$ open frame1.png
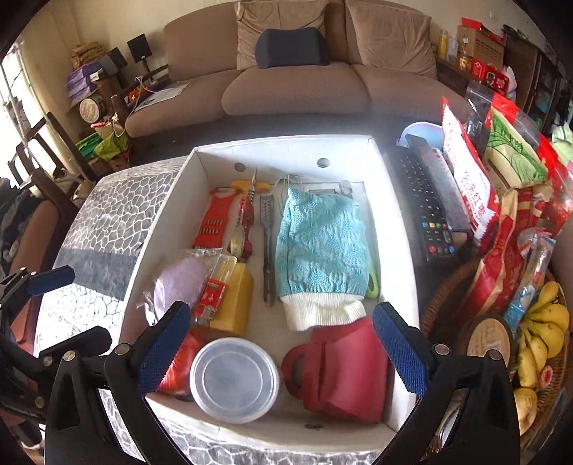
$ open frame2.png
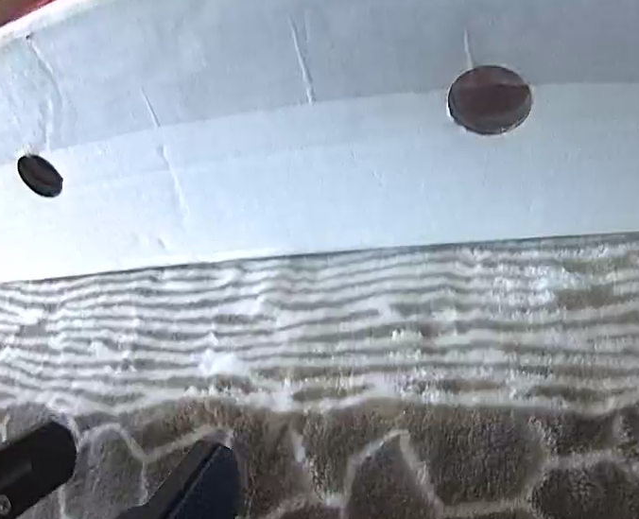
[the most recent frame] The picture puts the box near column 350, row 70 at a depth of 13.0 centimetres.
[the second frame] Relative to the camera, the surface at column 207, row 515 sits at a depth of 10.2 centimetres.
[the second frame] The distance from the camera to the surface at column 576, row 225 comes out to 15.1 centimetres.
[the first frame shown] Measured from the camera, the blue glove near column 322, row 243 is 29.9 centimetres away.
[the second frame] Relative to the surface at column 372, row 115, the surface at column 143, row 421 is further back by 2.5 centimetres.
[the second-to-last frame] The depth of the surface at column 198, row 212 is 37.1 centimetres.
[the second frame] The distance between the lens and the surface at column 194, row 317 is 18.7 centimetres.
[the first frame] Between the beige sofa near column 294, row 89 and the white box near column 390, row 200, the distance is 77.9 centimetres.
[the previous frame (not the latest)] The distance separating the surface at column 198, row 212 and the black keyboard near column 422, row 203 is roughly 34.8 centimetres.
